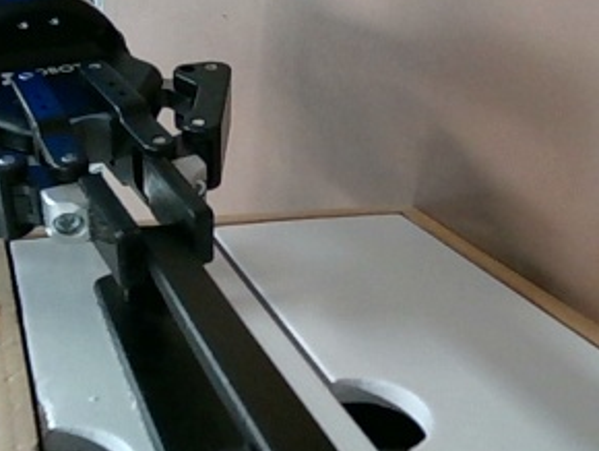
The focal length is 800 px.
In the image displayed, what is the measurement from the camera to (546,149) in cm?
31.5

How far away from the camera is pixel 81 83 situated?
0.31m

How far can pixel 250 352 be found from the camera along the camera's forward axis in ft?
0.63

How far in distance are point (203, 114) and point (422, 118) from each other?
139 millimetres

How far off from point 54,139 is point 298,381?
0.12 m

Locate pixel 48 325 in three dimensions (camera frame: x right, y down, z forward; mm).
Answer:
(-79, 32, 264)

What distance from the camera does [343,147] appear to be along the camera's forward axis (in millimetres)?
499

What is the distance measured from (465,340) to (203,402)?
104mm

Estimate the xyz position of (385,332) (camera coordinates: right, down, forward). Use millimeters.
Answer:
(30, 37, 280)

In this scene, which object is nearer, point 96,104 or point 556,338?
point 556,338

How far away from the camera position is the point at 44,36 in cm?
32.0

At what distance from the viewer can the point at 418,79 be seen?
40.8cm

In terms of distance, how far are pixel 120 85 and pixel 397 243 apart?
0.14 meters

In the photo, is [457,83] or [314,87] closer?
[457,83]

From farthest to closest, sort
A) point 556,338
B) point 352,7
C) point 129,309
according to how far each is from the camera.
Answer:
point 352,7 → point 556,338 → point 129,309

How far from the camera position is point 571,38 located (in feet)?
0.97

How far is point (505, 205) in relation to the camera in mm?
346

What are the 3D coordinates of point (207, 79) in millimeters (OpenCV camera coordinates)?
(-37, -60, 330)

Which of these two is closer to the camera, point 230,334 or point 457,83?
point 230,334

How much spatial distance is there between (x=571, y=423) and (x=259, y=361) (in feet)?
0.33

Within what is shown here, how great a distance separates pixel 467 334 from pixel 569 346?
36mm

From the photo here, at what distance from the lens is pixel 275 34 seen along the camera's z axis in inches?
23.40

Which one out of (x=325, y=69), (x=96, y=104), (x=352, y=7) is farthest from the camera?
(x=325, y=69)
